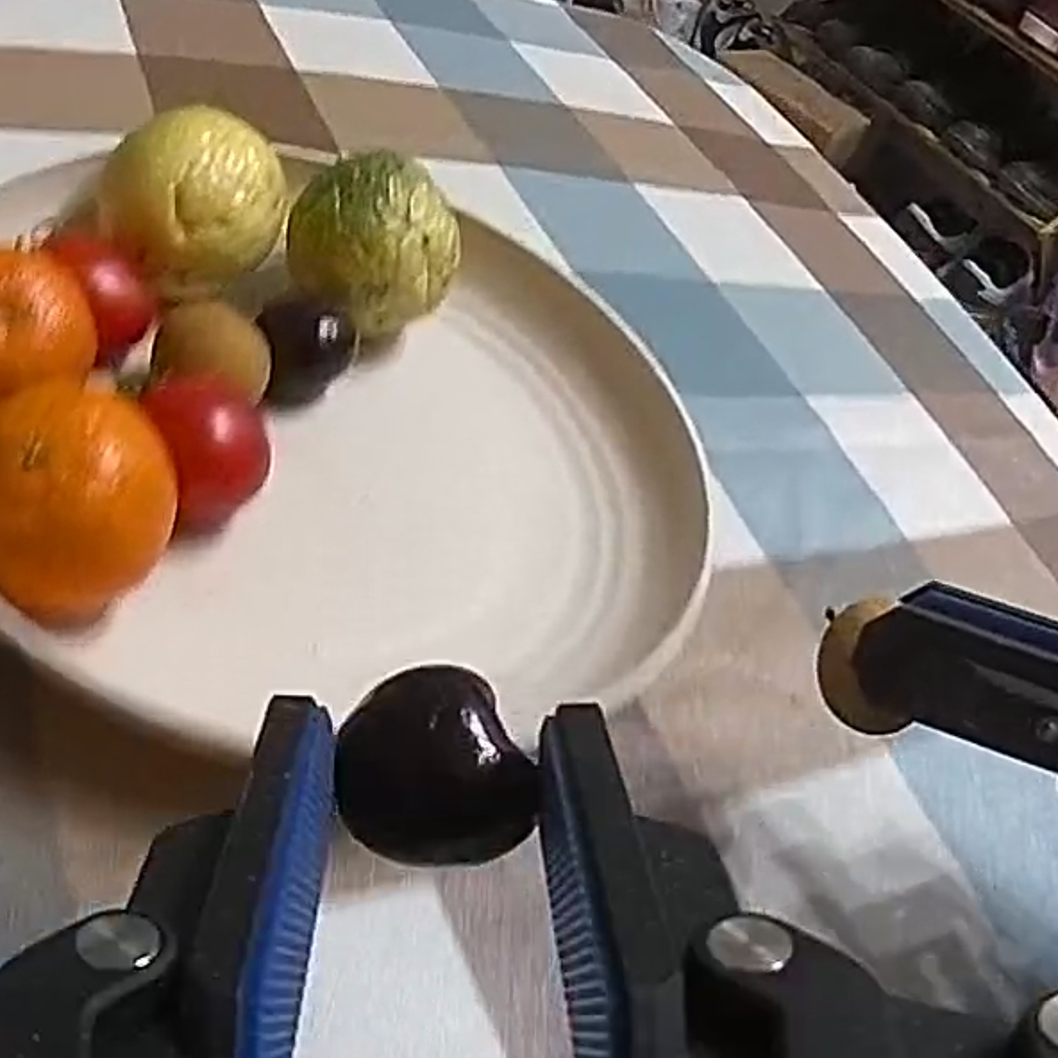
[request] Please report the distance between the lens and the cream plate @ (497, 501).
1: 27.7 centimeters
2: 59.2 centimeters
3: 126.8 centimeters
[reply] 1
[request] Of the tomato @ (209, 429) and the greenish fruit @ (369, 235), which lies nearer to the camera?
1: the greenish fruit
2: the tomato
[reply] 2
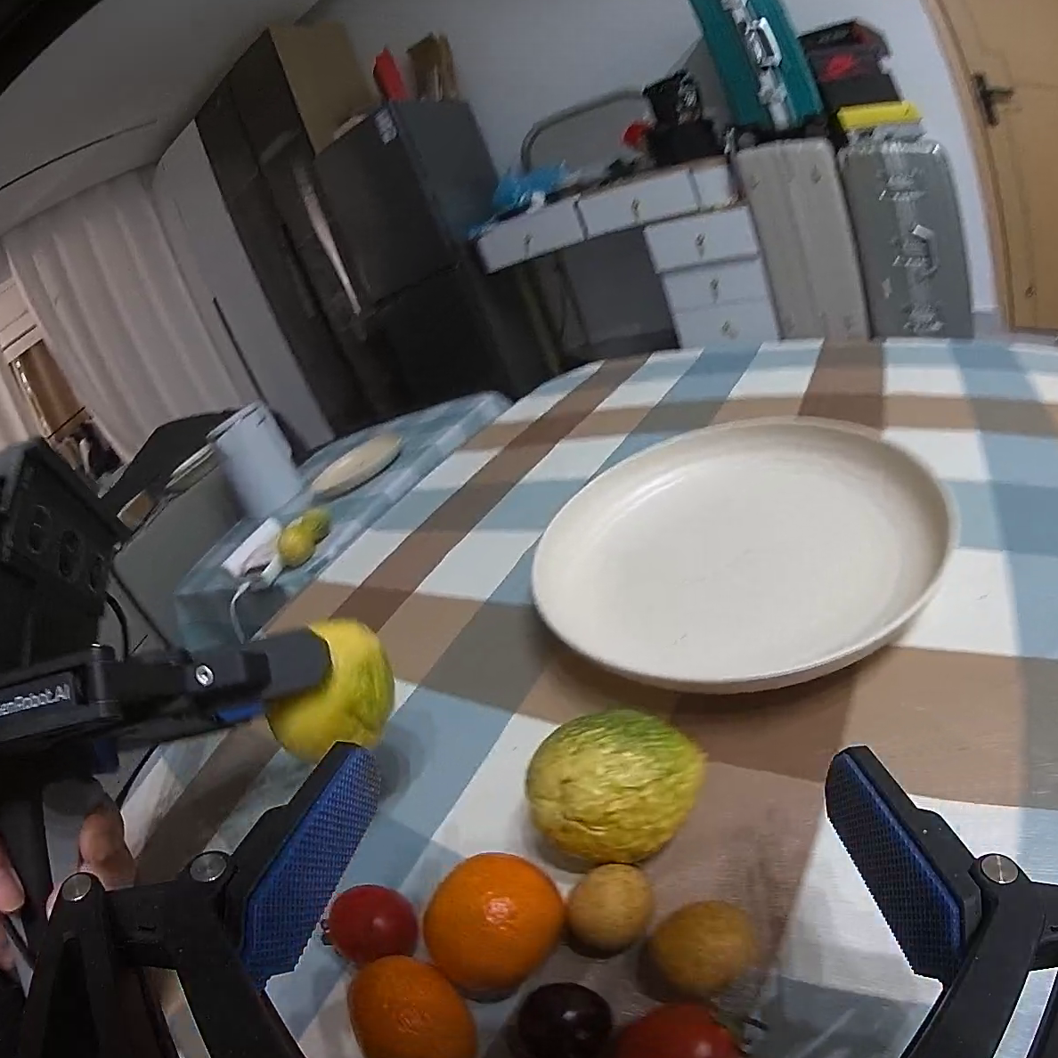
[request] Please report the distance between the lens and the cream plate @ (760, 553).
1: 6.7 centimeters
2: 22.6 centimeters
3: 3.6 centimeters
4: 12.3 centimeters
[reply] 2
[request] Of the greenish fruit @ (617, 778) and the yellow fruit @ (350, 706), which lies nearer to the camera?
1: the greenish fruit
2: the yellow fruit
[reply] 1
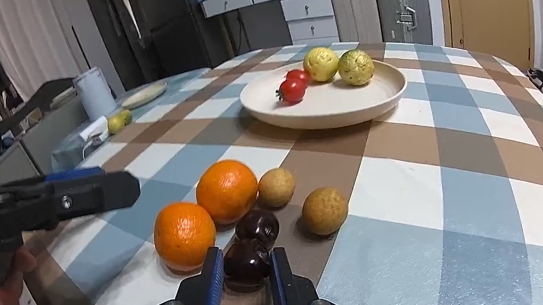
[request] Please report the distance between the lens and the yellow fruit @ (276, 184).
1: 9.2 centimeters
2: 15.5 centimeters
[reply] 2
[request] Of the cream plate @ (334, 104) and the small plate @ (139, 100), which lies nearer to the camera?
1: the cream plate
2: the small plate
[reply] 1
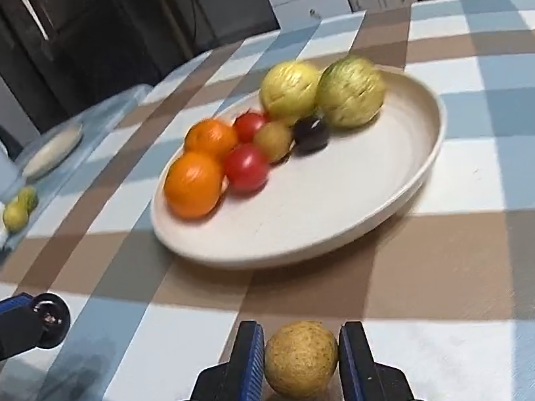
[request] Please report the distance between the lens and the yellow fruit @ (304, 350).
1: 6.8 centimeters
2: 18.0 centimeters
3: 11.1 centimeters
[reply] 3
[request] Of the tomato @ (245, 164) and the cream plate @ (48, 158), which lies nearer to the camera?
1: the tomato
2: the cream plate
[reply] 1
